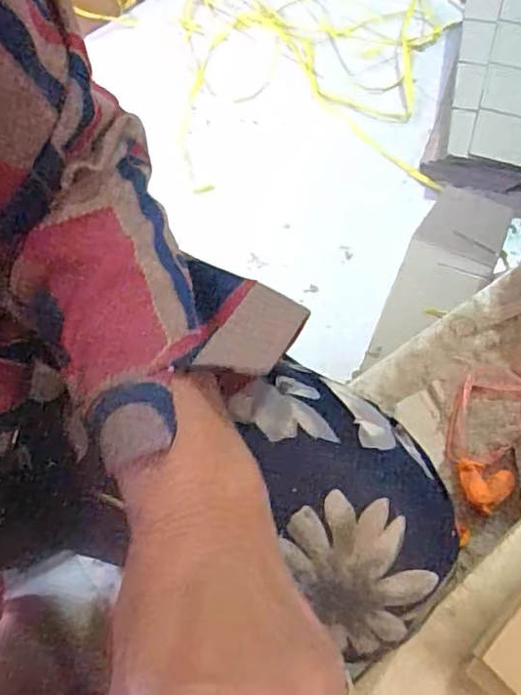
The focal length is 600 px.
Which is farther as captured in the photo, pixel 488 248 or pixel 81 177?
pixel 488 248

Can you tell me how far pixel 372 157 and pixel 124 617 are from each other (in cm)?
81.3

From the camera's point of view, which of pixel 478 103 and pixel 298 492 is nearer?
pixel 298 492

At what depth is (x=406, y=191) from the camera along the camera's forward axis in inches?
33.87

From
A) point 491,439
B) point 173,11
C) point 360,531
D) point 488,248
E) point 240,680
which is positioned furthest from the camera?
point 173,11

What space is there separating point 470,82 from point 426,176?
0.154 m

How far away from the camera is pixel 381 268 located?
32.38 inches

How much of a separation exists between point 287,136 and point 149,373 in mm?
772

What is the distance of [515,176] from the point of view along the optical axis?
31.59 inches

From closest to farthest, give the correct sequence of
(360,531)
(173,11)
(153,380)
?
(153,380) < (360,531) < (173,11)

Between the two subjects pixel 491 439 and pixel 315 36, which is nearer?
pixel 491 439

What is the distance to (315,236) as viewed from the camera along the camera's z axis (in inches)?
33.40

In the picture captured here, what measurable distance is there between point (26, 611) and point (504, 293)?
1.933ft

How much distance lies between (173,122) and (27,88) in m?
0.759

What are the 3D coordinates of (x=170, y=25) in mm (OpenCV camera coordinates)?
(-150, -541, 1006)

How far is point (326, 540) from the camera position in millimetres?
288

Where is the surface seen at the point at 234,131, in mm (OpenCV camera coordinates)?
(-40, -345, 950)

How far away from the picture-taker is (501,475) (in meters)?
0.462

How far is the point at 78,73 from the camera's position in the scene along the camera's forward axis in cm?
25.4

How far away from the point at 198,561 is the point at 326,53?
0.910 metres

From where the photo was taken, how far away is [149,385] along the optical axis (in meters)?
0.252

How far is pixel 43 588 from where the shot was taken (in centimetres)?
69.5

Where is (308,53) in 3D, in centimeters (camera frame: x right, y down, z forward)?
(7.8, -47.1, 94.1)
